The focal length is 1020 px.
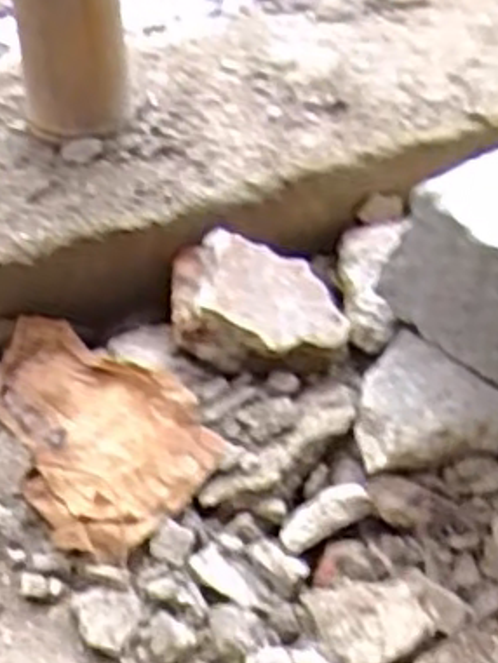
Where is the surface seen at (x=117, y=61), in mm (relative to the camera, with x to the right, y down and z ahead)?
(-91, -184, 713)

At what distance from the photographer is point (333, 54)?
836 mm

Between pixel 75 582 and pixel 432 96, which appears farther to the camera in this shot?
pixel 432 96

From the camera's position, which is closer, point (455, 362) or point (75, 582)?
point (75, 582)

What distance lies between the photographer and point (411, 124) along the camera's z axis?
77.3 centimetres

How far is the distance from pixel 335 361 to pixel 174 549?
6.86 inches

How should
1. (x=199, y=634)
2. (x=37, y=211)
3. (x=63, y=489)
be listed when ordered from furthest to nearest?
(x=37, y=211) > (x=63, y=489) > (x=199, y=634)

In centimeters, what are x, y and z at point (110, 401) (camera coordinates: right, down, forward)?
(-9.1, 4.6, 66.3)

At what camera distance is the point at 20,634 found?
1.859 ft

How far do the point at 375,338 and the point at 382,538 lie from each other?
0.500ft

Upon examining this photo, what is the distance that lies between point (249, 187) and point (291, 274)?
72mm

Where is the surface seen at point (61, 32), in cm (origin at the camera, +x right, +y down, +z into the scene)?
(-12.6, -20.0, 69.8)

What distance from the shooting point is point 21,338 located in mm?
691

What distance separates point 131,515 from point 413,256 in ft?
0.79

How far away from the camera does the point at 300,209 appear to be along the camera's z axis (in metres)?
0.74

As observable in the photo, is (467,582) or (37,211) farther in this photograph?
(37,211)

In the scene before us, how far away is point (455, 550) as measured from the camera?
0.60 meters

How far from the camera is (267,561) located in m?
0.59

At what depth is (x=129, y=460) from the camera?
24.86 inches

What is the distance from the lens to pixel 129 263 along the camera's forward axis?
71.6 cm

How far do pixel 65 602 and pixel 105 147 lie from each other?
33.5cm

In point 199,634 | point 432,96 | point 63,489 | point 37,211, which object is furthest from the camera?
point 432,96

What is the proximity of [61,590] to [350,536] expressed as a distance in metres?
0.17
